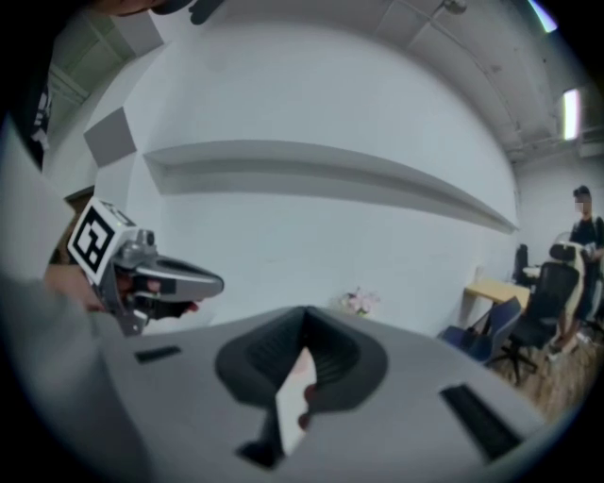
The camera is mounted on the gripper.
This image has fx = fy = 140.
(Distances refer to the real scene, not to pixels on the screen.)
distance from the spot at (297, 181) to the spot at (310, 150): 15.9 centimeters
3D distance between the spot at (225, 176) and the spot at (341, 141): 52.8 centimeters
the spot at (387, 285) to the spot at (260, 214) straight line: 76.9 centimeters
